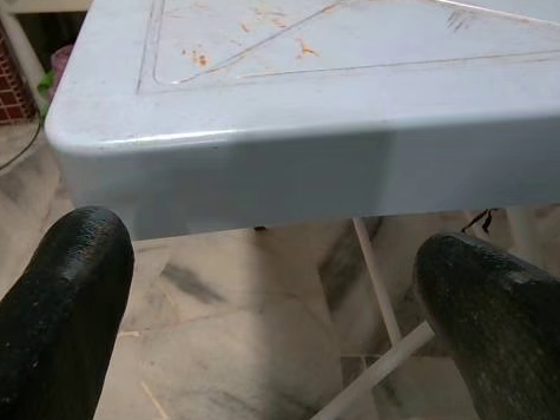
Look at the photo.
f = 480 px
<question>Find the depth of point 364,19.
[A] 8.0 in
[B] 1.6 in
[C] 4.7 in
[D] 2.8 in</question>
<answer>A</answer>
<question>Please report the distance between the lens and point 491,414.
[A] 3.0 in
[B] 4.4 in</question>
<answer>A</answer>
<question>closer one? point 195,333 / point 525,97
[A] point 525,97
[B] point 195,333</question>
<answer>A</answer>
